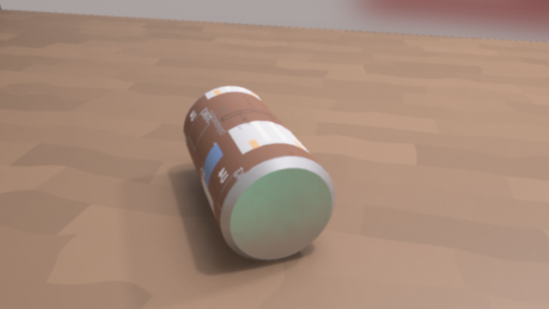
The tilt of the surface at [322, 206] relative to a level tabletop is 90°.
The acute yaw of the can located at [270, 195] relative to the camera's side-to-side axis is 70°.
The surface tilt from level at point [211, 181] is 74°.
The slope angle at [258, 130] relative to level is 2°.
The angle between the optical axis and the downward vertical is 62°.
